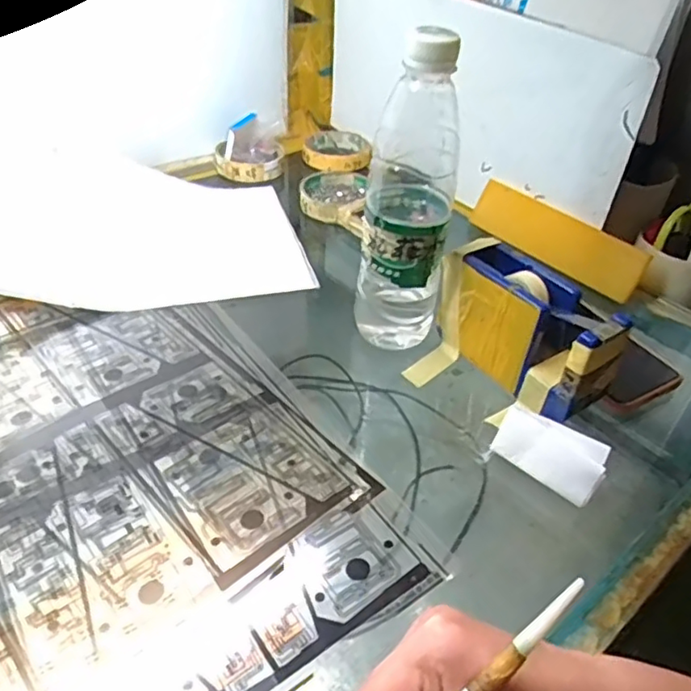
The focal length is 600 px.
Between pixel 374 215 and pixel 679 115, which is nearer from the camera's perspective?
pixel 374 215

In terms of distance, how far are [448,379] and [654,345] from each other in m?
0.228

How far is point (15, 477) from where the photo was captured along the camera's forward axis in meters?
0.371

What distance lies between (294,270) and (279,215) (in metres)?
0.115

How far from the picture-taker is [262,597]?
1.038 ft

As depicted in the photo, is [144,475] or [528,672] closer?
[528,672]

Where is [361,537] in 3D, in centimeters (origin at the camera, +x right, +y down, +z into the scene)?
(0.9, 11.2, 34.9)

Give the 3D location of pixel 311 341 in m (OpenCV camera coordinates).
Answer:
(-0.061, -0.008, 1.091)

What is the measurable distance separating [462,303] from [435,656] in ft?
0.902

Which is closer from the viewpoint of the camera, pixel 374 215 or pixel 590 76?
pixel 374 215

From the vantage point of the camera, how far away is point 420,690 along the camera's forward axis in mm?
237

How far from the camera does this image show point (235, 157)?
0.717 metres

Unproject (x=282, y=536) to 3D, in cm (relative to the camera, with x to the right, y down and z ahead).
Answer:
(-3.6, 11.0, 34.7)

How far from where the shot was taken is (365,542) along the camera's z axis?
34.7 cm

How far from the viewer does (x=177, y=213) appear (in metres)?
0.609

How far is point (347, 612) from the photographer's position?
31.5 cm

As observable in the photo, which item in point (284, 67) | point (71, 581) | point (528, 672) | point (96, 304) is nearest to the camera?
point (528, 672)

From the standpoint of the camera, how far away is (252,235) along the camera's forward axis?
614 millimetres

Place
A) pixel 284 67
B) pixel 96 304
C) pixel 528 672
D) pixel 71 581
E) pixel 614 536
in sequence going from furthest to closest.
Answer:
pixel 284 67
pixel 614 536
pixel 96 304
pixel 71 581
pixel 528 672

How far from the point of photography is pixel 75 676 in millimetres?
284

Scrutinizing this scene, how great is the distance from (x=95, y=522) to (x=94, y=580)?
0.037 metres

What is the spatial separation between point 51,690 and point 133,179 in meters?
0.477

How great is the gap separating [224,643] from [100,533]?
10.1cm
